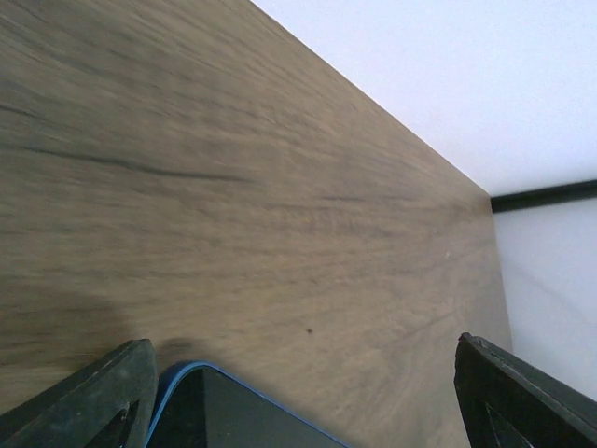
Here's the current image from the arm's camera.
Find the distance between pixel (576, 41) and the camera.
21.7 cm

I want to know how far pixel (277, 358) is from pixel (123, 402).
6.9 cm

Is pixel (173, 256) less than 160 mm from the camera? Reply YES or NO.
YES

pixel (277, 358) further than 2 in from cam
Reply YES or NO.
YES

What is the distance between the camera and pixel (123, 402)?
7.9 cm

